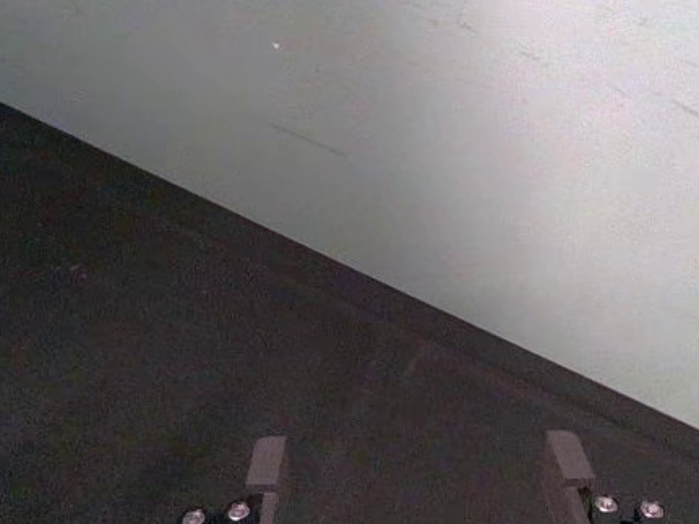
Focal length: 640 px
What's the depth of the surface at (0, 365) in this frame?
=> about 11 in
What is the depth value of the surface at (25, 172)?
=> about 16 in
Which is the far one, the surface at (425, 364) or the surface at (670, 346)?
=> the surface at (670, 346)
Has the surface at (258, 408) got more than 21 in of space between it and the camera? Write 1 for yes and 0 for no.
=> 0
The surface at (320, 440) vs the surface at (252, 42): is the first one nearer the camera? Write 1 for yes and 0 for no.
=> 1
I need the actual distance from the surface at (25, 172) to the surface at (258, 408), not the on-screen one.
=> about 9 in
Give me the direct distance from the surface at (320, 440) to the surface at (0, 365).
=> about 6 in
